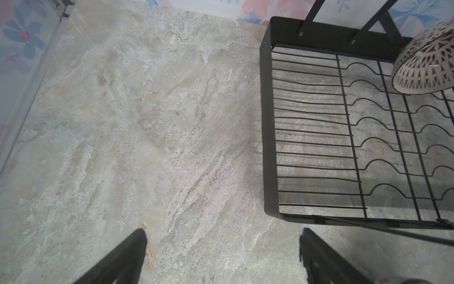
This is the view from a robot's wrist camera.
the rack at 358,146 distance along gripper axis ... 184 millimeters
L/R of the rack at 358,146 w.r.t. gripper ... right
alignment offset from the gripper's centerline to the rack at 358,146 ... right by 237 millimeters, down by 40 millimeters
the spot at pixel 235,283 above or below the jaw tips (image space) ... below
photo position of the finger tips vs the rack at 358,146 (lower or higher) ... lower
